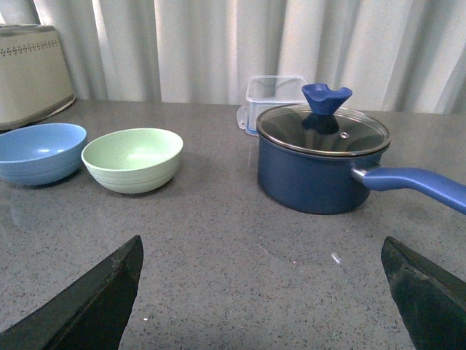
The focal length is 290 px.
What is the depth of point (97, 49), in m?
0.730
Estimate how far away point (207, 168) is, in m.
0.468
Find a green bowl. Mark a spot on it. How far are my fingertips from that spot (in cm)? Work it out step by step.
Where the fingertips would meet: pixel (256, 243), depth ≈ 10.0 cm
Green bowl: pixel (132, 160), depth ≈ 45.8 cm
Forward = object depth - fingertip depth = 45.8 - 10.0 = 35.8 cm
Right of the fingertips ≈ -16.8 cm
Down from the fingertips ≈ -5.1 cm
Straight-line distance = √(forward² + right² + down²) = √(35.8² + (-16.8)² + (-5.1)²) = 39.9 cm
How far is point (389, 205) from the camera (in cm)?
38.5
